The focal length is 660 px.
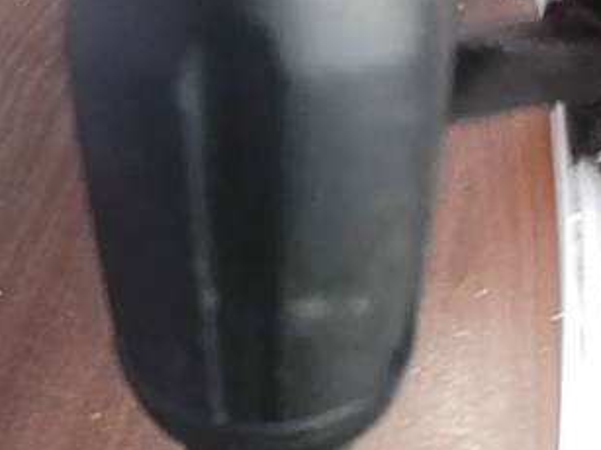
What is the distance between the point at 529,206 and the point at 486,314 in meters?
0.119

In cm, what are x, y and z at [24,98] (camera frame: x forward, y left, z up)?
(51.3, 23.0, 10.6)

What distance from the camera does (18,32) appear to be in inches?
21.81

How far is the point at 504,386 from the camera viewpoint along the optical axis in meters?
0.449

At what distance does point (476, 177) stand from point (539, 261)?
0.090m

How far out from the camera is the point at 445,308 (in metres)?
0.476

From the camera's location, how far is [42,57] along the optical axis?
1.776ft

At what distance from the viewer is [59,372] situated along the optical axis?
399 millimetres

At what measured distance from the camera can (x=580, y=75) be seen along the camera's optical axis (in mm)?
101

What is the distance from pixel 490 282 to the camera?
0.495 meters

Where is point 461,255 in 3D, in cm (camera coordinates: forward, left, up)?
(50.3, -12.5, -2.3)

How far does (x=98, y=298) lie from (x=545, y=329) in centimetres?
33.0

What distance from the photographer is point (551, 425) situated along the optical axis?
0.439 metres

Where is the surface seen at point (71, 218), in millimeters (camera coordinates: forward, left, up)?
(461, 167, 5)

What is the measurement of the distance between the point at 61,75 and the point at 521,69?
512mm

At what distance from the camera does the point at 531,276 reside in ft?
1.658
